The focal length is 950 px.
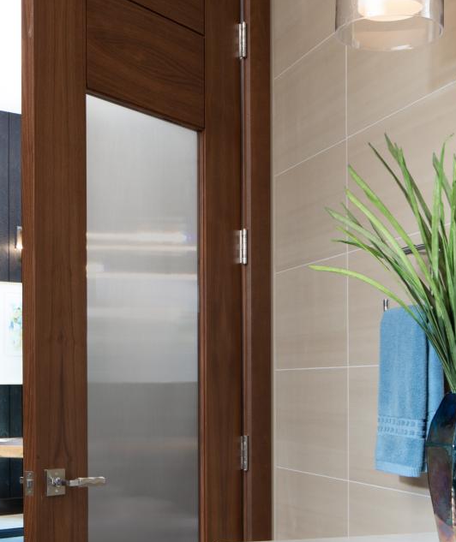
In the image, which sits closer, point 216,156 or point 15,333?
point 216,156

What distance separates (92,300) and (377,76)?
0.87 m

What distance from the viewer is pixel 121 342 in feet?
7.96

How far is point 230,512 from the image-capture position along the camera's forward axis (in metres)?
2.66

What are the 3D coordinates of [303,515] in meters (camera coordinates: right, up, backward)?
(0.21, -0.68, -2.59)

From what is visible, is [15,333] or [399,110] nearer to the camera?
[399,110]

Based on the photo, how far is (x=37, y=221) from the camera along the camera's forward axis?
2.15m

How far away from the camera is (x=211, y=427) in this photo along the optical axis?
2.64 meters

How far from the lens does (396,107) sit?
2.23 m

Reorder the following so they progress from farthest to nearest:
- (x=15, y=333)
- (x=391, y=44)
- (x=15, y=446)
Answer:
(x=15, y=333)
(x=15, y=446)
(x=391, y=44)

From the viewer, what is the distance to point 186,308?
264cm

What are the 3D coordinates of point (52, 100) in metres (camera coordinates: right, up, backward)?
(-0.41, 0.39, -2.22)

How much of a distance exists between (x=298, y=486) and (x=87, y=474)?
0.66m

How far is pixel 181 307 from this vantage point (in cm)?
262

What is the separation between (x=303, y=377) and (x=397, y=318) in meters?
0.69

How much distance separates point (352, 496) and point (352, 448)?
0.12 meters

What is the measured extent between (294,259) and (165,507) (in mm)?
779

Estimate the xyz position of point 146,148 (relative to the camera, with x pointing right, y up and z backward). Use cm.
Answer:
(-22, 32, -254)

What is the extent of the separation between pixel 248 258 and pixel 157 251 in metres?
0.33

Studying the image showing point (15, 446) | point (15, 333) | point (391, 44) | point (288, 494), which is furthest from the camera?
point (15, 333)

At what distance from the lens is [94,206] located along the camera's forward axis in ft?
7.79

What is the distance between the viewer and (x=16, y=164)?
7524mm

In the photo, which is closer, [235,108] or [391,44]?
[391,44]
